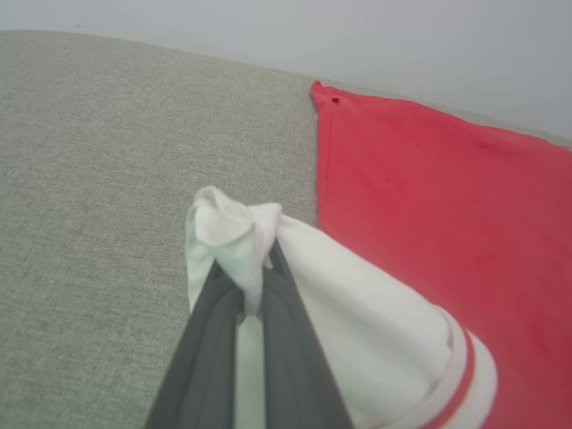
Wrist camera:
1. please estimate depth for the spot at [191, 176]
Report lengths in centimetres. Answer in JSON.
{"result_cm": 20.3}
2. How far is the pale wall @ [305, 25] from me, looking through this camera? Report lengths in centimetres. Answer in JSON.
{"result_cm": 48.0}
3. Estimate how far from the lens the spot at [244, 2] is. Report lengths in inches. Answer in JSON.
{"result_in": 18.1}
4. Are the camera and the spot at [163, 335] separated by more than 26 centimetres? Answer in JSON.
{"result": false}
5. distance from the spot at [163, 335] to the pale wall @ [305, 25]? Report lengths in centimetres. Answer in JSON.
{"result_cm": 50.0}
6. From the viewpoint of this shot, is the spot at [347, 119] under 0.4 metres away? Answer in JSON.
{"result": true}
